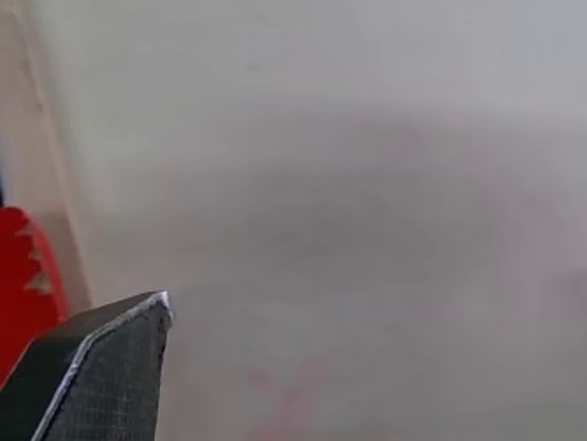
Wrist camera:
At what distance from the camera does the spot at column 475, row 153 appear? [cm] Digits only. 12.6
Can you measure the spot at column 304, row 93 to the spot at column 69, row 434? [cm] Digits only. 7.6
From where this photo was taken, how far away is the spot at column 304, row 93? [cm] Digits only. 12.5
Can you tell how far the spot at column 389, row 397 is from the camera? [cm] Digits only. 10.4
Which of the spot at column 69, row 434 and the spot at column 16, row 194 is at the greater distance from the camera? spot at column 16, row 194
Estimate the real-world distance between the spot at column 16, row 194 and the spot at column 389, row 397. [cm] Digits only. 6.3
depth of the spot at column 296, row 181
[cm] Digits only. 11.7
